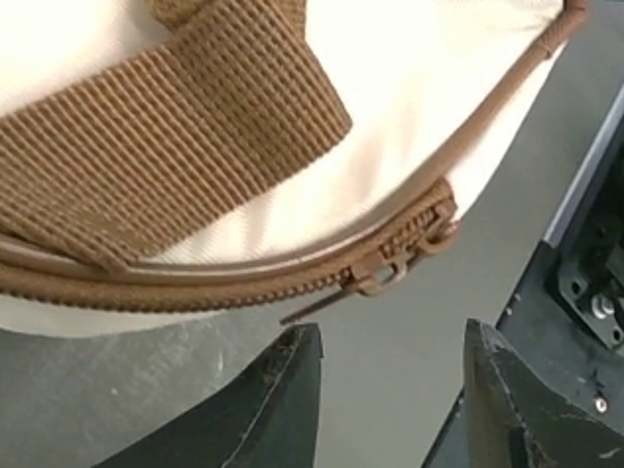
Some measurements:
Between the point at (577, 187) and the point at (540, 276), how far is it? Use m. Approximately 0.065m.
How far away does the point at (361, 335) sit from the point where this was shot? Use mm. Maybe 334mm.
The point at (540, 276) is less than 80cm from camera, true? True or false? true
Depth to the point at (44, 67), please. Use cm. Somewhere near 9.4cm.
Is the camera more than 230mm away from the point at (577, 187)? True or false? true
